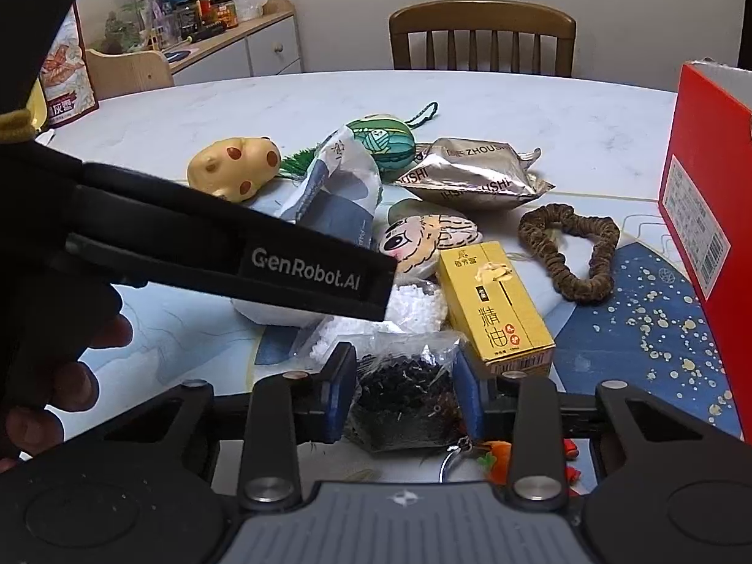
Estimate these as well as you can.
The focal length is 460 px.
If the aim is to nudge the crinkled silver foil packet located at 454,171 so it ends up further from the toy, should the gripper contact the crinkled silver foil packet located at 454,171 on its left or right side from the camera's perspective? Left
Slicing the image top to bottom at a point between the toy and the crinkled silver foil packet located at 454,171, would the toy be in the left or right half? Left
